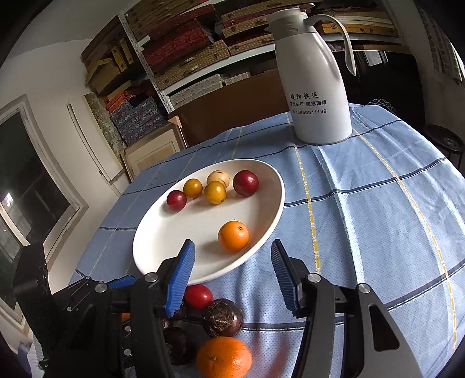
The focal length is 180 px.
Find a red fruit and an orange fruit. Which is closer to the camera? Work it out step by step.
Red fruit: at (246, 183), depth ≈ 26.9 cm
Orange fruit: at (233, 235), depth ≈ 19.5 cm
Compare the depths: 19.5 < 26.9
Answer: orange fruit
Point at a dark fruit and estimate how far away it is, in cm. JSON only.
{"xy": [221, 317], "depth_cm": 13.8}
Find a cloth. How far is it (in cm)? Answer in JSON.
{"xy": [381, 206], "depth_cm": 17.1}
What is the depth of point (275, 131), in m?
0.461
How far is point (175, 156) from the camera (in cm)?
65.1
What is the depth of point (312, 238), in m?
0.191
